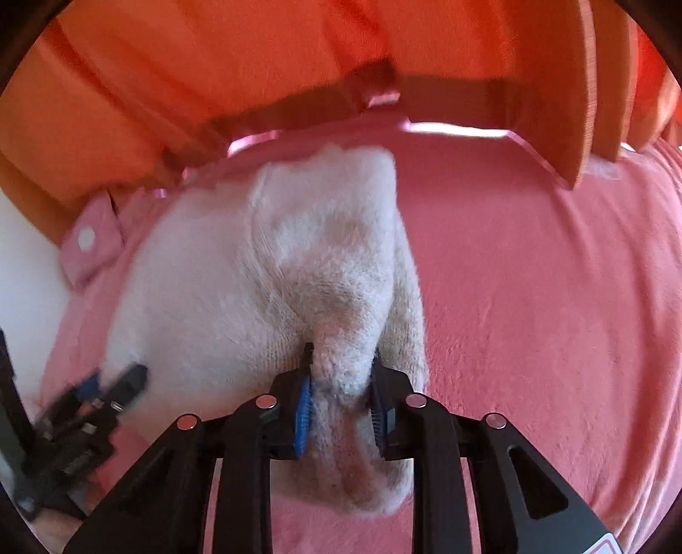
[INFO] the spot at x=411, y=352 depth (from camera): 0.117 m
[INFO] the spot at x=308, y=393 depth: 0.093 m
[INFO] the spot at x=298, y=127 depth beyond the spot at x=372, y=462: 0.250 m
